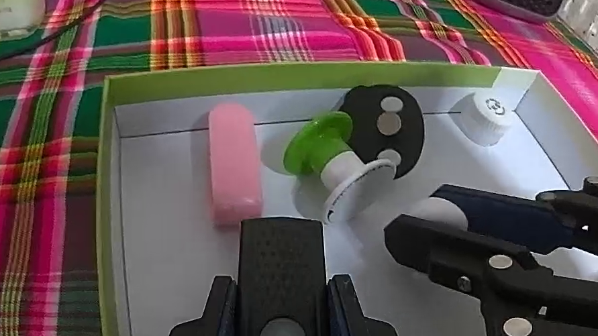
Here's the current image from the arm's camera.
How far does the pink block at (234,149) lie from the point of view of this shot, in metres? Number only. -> 0.149
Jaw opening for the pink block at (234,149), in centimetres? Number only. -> 1.8
